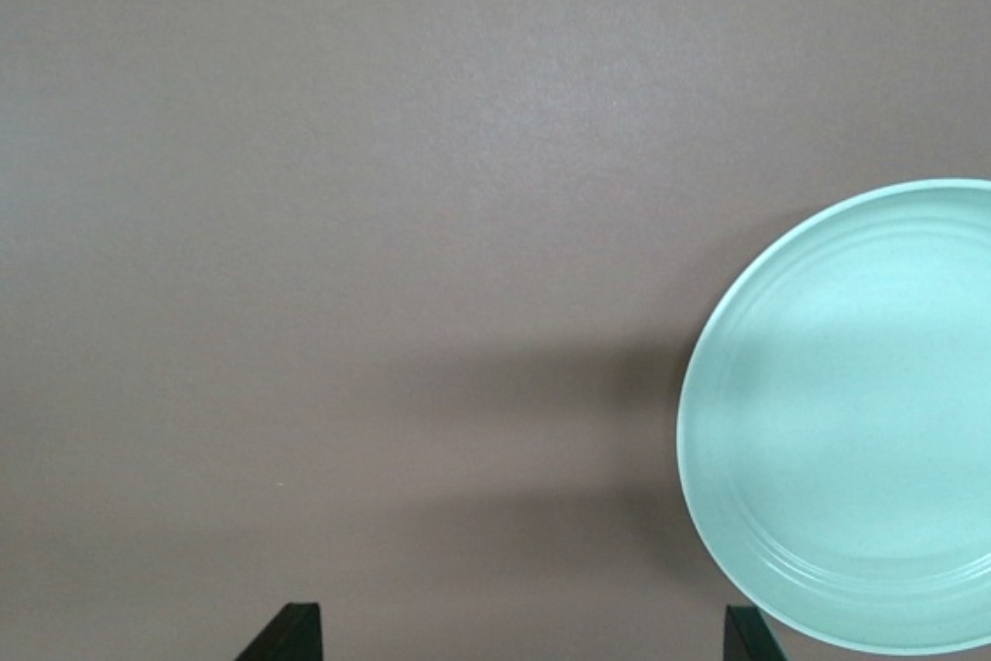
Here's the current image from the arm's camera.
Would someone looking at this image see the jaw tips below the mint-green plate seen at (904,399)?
yes
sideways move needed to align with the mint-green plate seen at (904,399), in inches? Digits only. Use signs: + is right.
6
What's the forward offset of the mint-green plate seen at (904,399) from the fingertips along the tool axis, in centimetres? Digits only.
13
